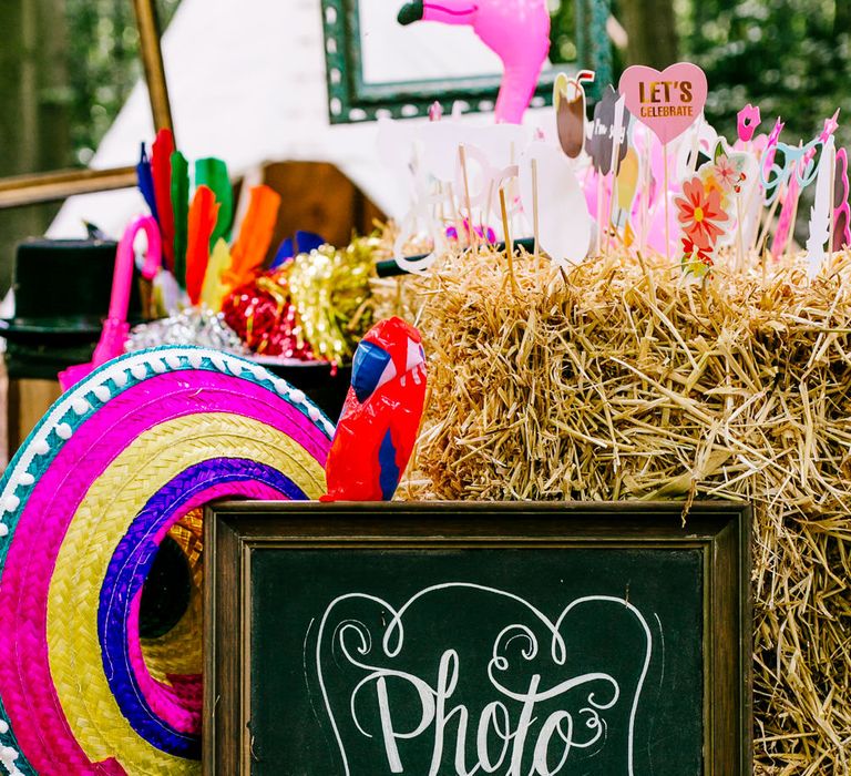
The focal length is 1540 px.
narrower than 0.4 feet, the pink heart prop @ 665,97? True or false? true
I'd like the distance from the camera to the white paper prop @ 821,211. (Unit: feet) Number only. 5.9
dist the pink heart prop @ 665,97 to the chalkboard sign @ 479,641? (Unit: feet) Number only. 2.2
